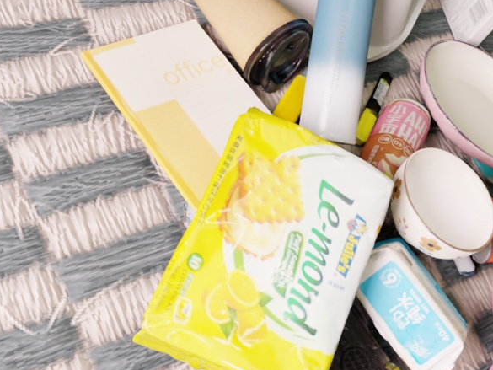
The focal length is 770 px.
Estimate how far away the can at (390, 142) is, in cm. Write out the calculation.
Opposite edges: (417, 101), (380, 171)
Physical span parallel to the image plane ~ 8.7 cm
Apparent span = sqrt((417 - 380)**2 + (171 - 101)**2) = 79 px
Distance from the camera = focal length * physical span / apparent span = 770 * 8.7 / 79 = 84.8 cm
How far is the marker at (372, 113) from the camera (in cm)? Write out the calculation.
Opposite edges: (389, 73), (356, 143)
Physical span parallel to the image plane ~ 9.0 cm
Apparent span = sqrt((389 - 356)**2 + (143 - 73)**2) = 77 px
Distance from the camera = focal length * physical span / apparent span = 770 * 9.0 / 77 = 90.0 cm
